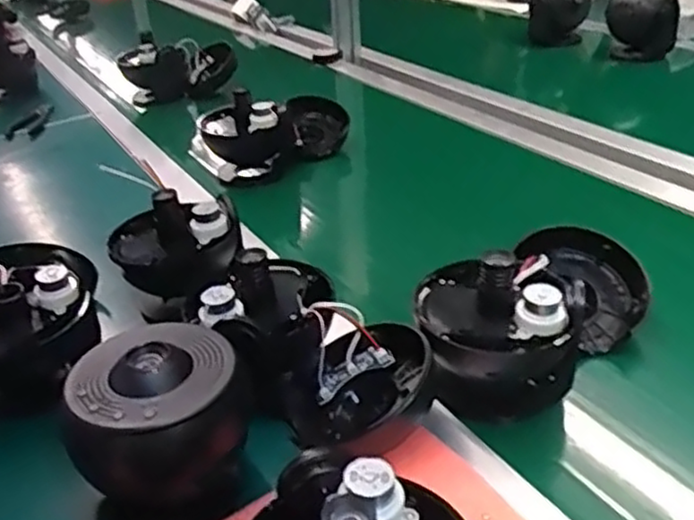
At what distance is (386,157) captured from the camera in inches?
56.47

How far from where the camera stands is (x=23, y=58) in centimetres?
128.7

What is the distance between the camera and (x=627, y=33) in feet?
3.888

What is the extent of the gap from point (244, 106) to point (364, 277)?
0.815 meters

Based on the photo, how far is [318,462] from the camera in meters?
0.357

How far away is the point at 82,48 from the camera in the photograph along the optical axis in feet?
6.915

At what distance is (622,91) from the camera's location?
4.287 feet

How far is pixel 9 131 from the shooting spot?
1116 mm

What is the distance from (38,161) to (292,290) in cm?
61.0

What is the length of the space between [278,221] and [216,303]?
16.08 inches

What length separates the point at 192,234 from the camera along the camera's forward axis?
24.59 inches

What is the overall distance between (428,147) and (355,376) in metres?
0.975

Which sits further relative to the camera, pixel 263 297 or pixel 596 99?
pixel 596 99

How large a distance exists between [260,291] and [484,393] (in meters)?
0.183

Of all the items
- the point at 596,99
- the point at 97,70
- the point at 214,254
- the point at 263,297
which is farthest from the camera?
the point at 97,70

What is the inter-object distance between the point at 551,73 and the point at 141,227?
1047 millimetres

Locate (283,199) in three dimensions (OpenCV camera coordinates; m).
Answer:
(-0.082, -0.078, 0.904)

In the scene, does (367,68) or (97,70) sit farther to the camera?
(97,70)

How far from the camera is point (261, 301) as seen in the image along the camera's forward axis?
0.519 metres

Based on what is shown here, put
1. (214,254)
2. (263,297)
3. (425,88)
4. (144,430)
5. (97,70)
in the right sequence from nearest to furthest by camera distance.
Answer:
(144,430), (263,297), (214,254), (425,88), (97,70)

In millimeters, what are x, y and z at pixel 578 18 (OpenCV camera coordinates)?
(418, -438, 1292)

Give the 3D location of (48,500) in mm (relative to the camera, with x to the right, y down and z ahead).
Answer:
(-243, 197, 569)

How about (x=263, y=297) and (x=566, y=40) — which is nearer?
(x=263, y=297)
